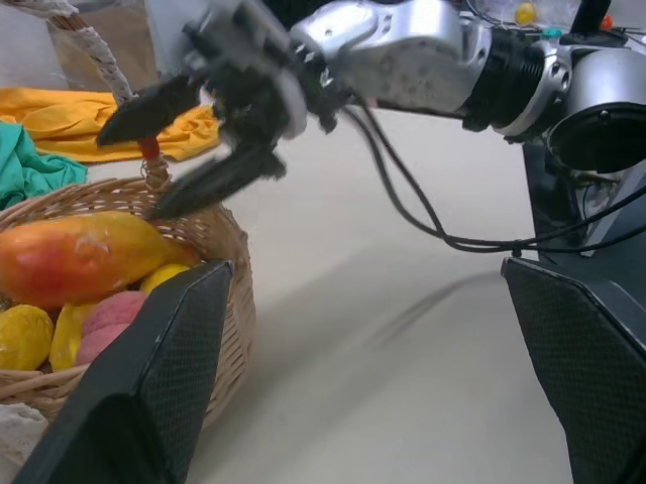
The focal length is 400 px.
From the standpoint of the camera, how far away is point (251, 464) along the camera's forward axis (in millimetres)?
246

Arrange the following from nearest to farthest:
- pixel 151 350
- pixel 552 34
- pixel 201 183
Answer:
1. pixel 151 350
2. pixel 201 183
3. pixel 552 34

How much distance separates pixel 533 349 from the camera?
8.7 centimetres

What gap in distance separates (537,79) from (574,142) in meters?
0.05

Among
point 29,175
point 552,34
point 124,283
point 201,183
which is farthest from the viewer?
point 552,34

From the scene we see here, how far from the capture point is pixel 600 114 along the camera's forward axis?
0.810 ft

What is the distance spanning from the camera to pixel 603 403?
6.6 centimetres

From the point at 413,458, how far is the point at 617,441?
215mm

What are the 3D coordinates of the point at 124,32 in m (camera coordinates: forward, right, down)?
(0.675, -0.339, -0.364)

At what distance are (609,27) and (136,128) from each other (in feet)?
4.49

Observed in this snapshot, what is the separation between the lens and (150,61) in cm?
70.9

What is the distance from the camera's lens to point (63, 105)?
543 millimetres

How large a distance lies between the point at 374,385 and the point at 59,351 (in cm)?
21.7

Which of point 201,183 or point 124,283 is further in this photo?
point 124,283

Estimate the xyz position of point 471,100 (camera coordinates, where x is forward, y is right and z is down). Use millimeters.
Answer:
(272, 103, -99)

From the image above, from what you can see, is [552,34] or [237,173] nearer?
[237,173]

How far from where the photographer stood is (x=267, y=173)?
0.767ft

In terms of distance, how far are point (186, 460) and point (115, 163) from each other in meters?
0.59

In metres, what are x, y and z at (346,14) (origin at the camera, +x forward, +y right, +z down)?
(0.245, 0.015, -0.143)

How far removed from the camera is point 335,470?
0.800ft

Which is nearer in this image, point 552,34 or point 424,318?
point 424,318

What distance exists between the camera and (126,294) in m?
0.26

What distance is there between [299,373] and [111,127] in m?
0.21
